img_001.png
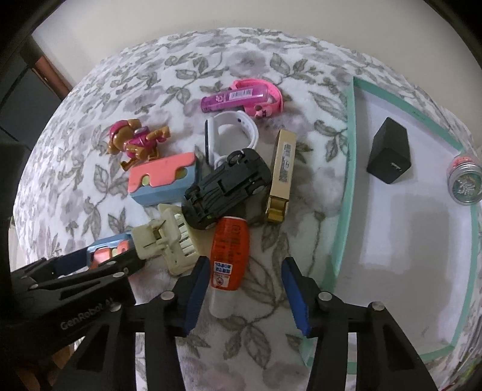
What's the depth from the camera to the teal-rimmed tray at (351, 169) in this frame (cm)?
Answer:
12.6cm
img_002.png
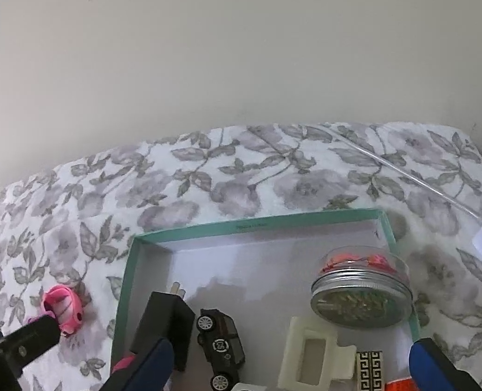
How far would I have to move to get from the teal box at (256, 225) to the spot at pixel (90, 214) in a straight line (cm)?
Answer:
23.7cm
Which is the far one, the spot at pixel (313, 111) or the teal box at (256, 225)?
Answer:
the spot at pixel (313, 111)
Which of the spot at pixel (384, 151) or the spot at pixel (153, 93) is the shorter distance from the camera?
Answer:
the spot at pixel (384, 151)
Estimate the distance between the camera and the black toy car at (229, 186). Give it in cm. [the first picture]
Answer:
13.1cm
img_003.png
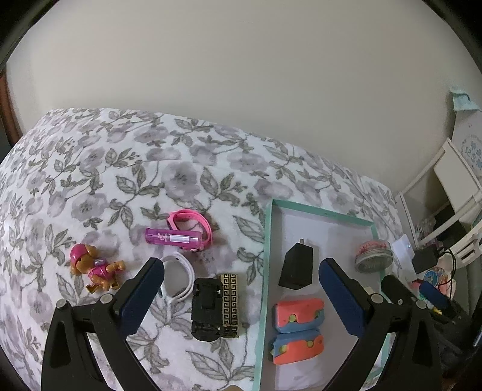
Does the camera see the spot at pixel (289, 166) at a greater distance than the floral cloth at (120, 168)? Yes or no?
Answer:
yes
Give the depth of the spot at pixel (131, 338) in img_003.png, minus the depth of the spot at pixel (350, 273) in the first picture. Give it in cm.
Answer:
2.4cm
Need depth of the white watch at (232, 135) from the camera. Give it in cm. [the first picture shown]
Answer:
17.3cm
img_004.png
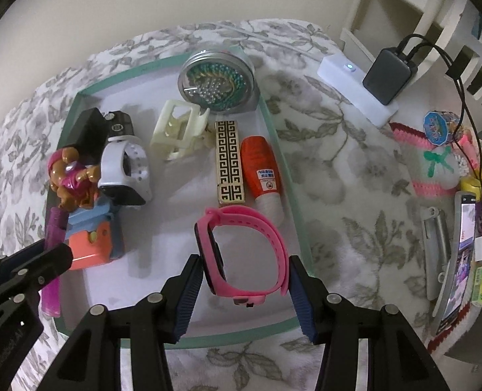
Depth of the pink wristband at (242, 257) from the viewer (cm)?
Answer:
15.2cm
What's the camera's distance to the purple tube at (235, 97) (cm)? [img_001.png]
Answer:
15.6cm
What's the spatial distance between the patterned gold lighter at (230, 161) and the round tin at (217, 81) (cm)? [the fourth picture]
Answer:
7.4cm
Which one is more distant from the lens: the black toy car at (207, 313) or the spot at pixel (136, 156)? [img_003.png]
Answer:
the spot at pixel (136, 156)
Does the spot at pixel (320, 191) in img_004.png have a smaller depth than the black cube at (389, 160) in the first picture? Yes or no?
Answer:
no
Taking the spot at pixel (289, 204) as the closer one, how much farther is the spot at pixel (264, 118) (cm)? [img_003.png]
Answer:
10.8cm
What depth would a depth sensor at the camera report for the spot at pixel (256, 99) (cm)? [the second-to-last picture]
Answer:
35.4cm
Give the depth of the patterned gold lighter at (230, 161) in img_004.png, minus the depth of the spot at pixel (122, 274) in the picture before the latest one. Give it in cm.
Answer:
-2.9cm
